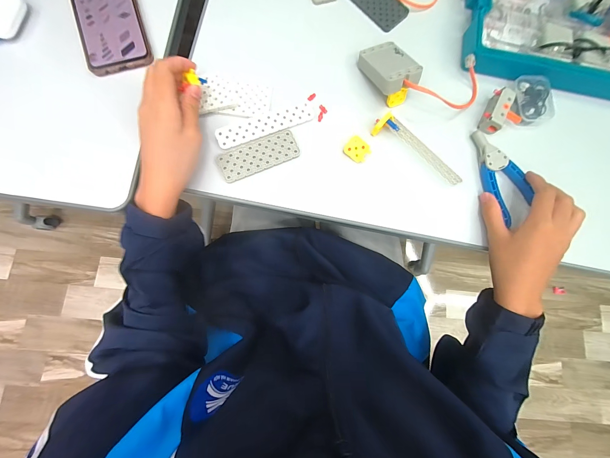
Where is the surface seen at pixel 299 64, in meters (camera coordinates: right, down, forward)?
(-0.007, -0.223, 0.358)

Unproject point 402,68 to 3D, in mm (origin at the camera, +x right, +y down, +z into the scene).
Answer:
(119, -195, 322)

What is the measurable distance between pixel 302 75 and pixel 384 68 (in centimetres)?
10.6

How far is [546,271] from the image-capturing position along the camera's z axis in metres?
0.290

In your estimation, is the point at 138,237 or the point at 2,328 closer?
the point at 138,237

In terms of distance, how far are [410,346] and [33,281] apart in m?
1.144

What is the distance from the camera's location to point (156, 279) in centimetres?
28.6

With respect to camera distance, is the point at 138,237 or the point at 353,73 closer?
the point at 138,237

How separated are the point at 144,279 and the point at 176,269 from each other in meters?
0.032

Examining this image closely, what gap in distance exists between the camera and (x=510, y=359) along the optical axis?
309 mm

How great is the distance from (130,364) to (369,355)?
252 millimetres

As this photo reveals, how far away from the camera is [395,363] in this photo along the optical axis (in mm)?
261

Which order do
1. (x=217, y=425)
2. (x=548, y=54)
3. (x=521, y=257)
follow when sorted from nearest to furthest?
(x=217, y=425) < (x=521, y=257) < (x=548, y=54)

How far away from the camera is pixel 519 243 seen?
0.981 feet

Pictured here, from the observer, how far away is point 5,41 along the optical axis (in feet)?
1.052

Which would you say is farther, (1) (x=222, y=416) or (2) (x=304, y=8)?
(2) (x=304, y=8)

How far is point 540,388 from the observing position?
91.5 centimetres

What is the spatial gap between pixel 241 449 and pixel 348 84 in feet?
1.302

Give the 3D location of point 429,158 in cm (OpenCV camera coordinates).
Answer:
(15.9, -9.0, 34.0)

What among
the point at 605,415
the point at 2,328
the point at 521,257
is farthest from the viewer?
the point at 605,415

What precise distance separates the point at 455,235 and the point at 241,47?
0.378 metres

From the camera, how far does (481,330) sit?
1.028 ft

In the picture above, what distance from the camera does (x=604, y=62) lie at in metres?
0.341
